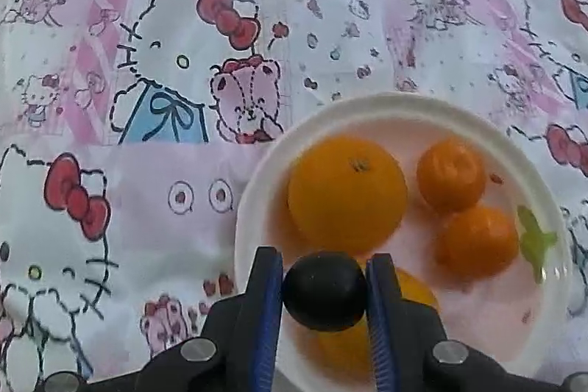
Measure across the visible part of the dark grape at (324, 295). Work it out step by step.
Actual size ≈ 2.1 cm
Edges: (324, 252), (324, 332)
Size in pixels = 332 − 252 = 80 px
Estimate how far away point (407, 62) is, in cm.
30.7
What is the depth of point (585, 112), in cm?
31.5
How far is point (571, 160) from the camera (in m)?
0.290
